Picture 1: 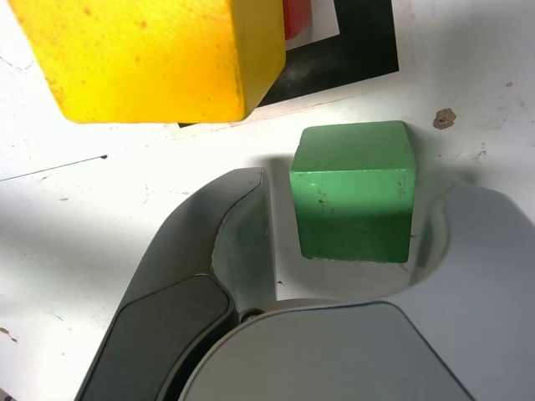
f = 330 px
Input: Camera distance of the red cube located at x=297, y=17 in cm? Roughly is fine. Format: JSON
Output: {"result_cm": 9}
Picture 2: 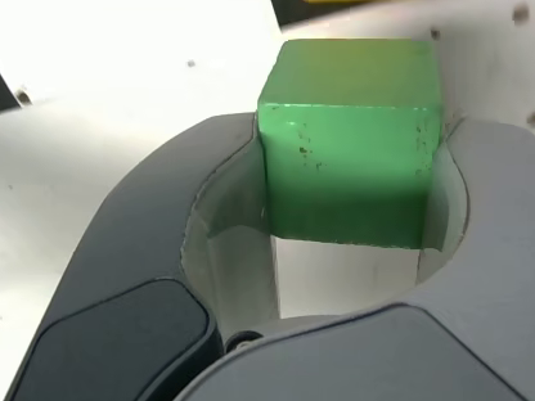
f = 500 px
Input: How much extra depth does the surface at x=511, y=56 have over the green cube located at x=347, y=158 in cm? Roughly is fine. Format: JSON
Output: {"result_cm": 13}
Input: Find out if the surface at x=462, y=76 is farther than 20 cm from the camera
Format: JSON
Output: {"result": true}
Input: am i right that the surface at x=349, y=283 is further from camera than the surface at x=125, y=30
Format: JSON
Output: {"result": true}
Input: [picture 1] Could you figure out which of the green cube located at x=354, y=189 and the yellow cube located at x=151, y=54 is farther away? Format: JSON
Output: {"result": "green cube"}
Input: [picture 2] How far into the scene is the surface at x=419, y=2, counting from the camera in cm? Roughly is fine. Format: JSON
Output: {"result_cm": 23}
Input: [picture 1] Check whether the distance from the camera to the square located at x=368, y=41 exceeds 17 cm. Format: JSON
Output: {"result": false}
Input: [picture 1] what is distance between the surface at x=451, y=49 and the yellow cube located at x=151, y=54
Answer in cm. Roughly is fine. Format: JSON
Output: {"result_cm": 11}
